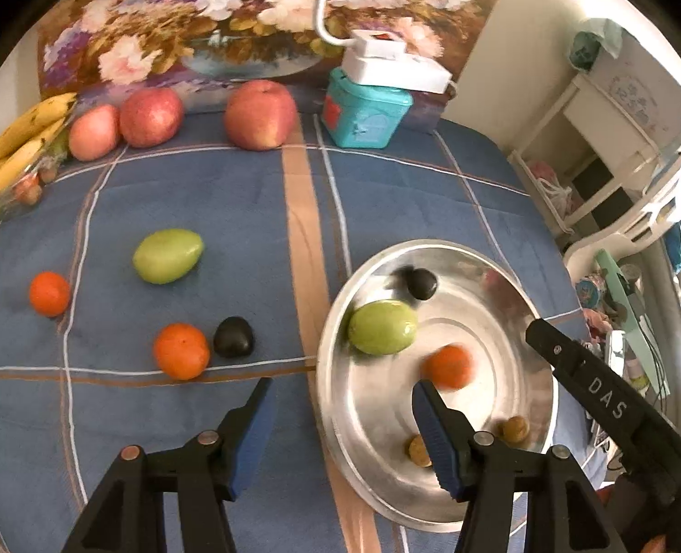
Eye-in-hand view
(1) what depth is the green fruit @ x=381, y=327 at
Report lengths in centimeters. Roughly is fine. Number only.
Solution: 18
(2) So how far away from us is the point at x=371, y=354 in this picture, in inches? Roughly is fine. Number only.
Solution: 7
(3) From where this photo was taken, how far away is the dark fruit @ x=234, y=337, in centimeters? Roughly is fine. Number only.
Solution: 16
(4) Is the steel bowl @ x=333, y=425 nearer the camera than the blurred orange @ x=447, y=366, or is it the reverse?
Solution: steel bowl
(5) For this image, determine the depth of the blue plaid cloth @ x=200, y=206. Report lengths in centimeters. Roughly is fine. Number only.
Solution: 21
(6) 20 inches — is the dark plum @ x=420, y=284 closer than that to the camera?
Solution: Yes.
